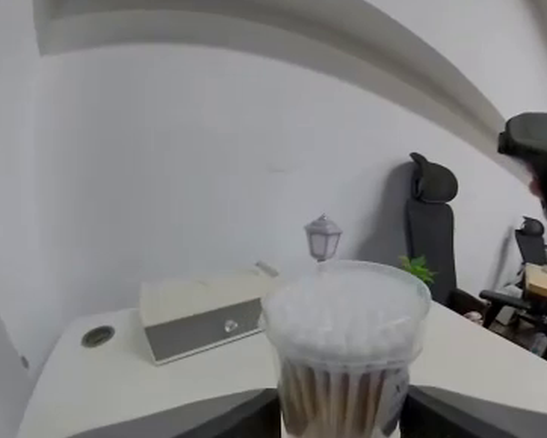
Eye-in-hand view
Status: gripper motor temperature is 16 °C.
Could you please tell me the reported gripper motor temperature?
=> The reported gripper motor temperature is 16 °C.
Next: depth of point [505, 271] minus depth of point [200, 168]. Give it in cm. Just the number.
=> 87.9
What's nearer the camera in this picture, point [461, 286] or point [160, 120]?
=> point [160, 120]
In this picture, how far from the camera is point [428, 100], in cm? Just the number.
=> 76.8
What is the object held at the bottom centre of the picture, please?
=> A clear tub of cotton swabs.
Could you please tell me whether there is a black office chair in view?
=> Yes, there is a black office chair in view.
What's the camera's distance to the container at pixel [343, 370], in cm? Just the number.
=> 5.3
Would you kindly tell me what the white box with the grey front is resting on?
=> The white box with the grey front is on the white table.
